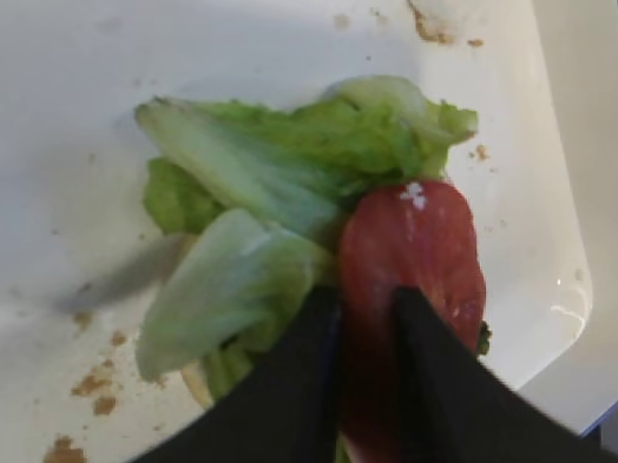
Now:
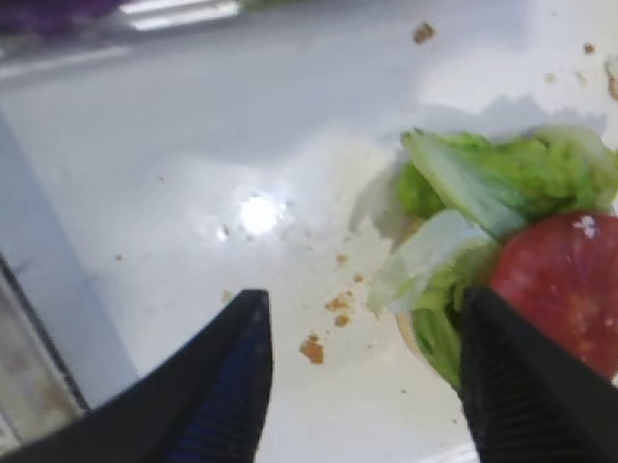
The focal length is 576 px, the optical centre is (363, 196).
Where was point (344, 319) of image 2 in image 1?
[109, 402]
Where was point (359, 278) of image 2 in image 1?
[119, 339]
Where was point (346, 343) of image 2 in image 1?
[119, 434]
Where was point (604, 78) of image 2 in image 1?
[408, 14]
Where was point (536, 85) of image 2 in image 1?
[324, 28]
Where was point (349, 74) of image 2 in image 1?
[26, 30]
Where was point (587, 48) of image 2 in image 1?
out of view
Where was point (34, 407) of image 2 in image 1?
out of view
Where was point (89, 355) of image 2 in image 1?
out of view
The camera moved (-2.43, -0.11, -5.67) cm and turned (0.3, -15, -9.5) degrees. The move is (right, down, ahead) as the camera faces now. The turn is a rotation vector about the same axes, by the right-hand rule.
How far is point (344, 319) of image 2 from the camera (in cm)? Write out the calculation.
Same point in image 1: (109, 402)
Lens distortion: small
With the camera's turn undone = (109, 402) rotated by (-0.3, 15, 9.5) degrees = (246, 359)
Parallax in x = 246 - 344 = -98 px
Pixels from centre = 246 - 363 = -117 px
Depth = (focal length * move right - pixels from centre * move ahead) / parallax = (576 * (-2.43) - (-117) * (-5.67)) / (-98) = (-1399.68 - 663.39) / (-98) = -2063.07 / (-98) = 21.1 cm
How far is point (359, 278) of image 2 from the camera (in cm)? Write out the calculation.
Same point in image 1: (119, 339)
Lens distortion: small
With the camera's turn undone = (119, 339) rotated by (-0.3, 15, 9.5) degrees = (263, 304)
Parallax in x = 263 - 359 = -96 px
Pixels from centre = 263 - 363 = -100 px
Depth = (focal length * move right - pixels from centre * move ahead) / parallax = (576 * (-2.43) - (-100) * (-5.67)) / (-96) = (-1399.68 - 567) / (-96) = -1966.68 / (-96) = 20.5 cm
